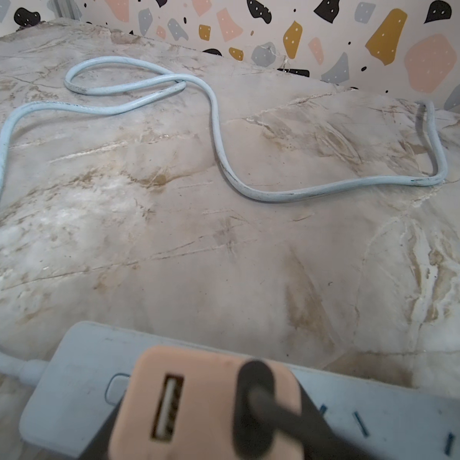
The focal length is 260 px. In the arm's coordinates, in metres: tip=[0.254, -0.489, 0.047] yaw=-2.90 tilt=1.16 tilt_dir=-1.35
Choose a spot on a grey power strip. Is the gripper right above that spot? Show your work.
Grey power strip: at (84, 358)
Where the gripper would land: (216, 385)
Offset right in the image: about -0.055 m
Offset up in the image: about 0.010 m
Image right, in the arm's axes = (cos(yaw), sin(yaw)) = (cos(-2.90), sin(-2.90)) = (-0.971, -0.239)
Image up, in the arm's axes = (-sin(yaw), cos(yaw)) = (0.239, -0.971)
Move = offset right * image right + offset up * image up = -0.055 * (-0.971, -0.239) + 0.010 * (0.239, -0.971) = (0.056, 0.003) m
Goal = tip + move = (0.254, -0.489) + (0.056, 0.003) = (0.310, -0.486) m
Length of the move = sqrt(0.056^2 + 0.003^2) = 0.056 m
Lined up (within 0.02 m)? 0.056 >= 0.02, so no
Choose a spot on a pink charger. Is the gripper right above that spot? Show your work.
Pink charger: at (195, 381)
Where the gripper would land: (216, 385)
Offset right in the image: about -0.007 m
Offset up in the image: about -0.007 m
Image right, in the arm's axes = (cos(yaw), sin(yaw)) = (cos(-2.90), sin(-2.90)) = (-0.971, -0.239)
Image up, in the arm's axes = (-sin(yaw), cos(yaw)) = (0.239, -0.971)
Move = offset right * image right + offset up * image up = -0.007 * (-0.971, -0.239) + (-0.007) * (0.239, -0.971) = (0.005, 0.008) m
Goal = tip + move = (0.254, -0.489) + (0.005, 0.008) = (0.259, -0.481) m
Length of the move = sqrt(0.005^2 + 0.008^2) = 0.009 m
Lined up (within 0.02 m)? 0.009 < 0.02, so yes
